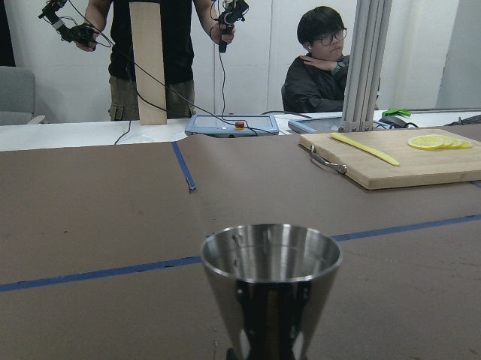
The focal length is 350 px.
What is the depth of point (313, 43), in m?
1.66
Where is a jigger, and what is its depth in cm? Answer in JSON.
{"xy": [284, 286], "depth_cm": 16.6}
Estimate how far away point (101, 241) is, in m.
0.35
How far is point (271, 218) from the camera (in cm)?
39.8
